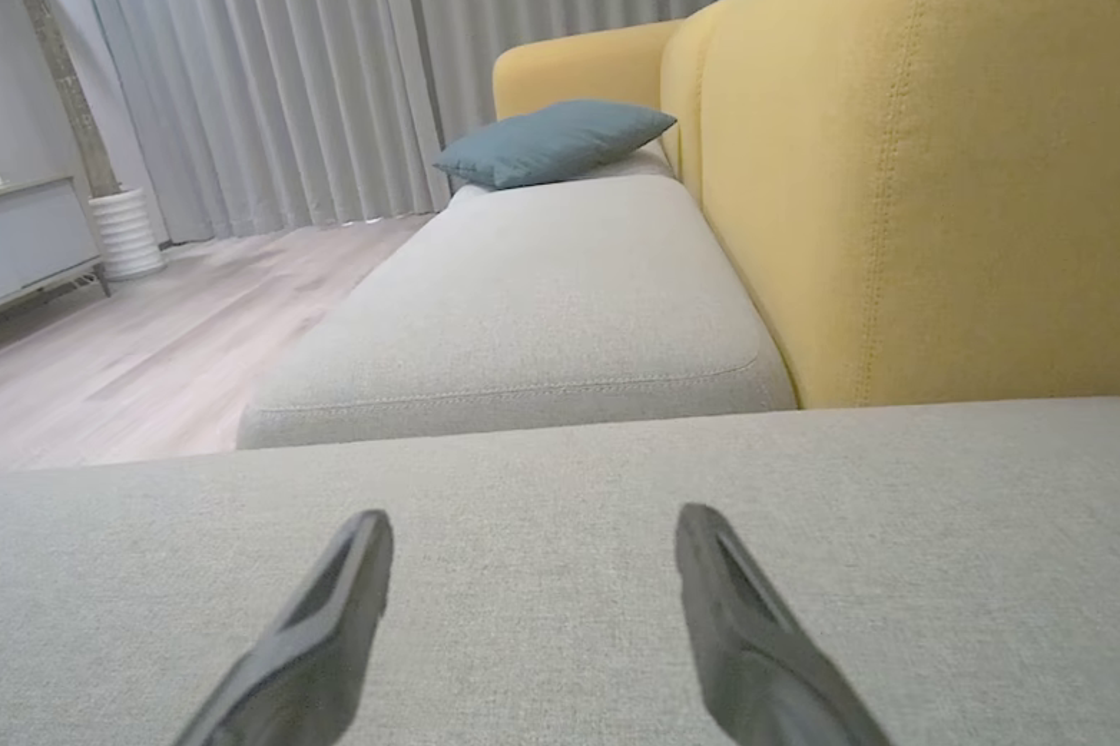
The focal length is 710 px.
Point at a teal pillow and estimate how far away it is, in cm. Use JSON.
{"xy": [576, 135], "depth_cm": 164.3}
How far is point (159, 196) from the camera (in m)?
3.89
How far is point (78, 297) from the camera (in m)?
3.06
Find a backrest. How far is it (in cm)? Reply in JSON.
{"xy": [1016, 89], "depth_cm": 44.2}
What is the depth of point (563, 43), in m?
2.63
